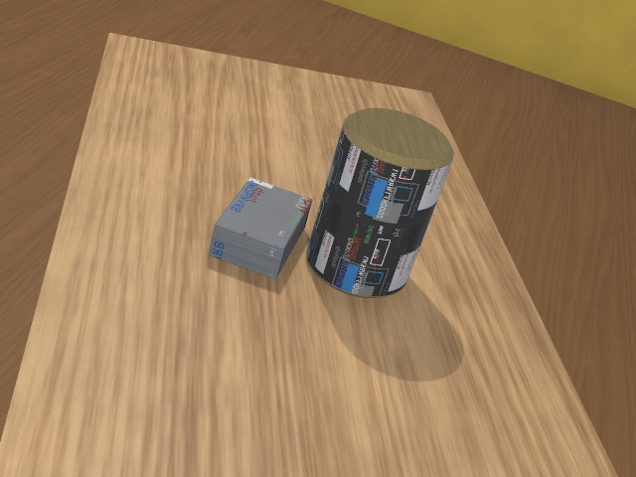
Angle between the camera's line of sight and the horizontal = 33°
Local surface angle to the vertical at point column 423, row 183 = 0°
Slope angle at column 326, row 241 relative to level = 90°
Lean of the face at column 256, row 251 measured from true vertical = 0°
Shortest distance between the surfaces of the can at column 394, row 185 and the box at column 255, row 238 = 9 millimetres
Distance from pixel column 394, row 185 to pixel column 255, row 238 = 99 millimetres
